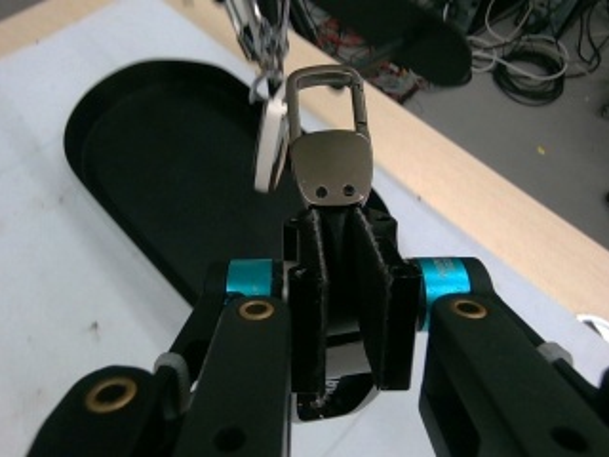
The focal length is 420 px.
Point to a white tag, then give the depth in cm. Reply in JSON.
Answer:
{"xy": [271, 143], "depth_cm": 23.6}

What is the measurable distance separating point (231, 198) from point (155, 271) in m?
0.08

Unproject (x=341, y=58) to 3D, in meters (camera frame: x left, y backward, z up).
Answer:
(-0.121, -1.352, 0.557)

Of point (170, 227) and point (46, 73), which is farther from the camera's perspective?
point (46, 73)

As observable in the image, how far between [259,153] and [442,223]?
0.536 feet

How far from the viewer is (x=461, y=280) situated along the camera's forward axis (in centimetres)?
8.4

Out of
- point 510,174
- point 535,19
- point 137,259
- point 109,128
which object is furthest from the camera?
point 535,19

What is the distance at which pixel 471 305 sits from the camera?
0.07 metres

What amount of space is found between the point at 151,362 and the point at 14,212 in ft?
0.57

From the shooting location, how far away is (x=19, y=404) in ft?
0.84

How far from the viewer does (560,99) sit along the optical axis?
4.174 ft

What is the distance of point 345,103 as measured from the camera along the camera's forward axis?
402 mm

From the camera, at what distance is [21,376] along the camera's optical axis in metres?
0.27

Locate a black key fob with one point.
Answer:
(332, 176)

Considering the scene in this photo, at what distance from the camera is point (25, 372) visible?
0.27 meters

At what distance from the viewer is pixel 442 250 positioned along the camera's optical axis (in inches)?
12.43

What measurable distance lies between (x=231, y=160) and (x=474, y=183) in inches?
8.40

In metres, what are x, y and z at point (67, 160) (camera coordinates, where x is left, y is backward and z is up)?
(0.183, -0.313, 0.052)

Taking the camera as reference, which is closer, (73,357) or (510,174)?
(73,357)
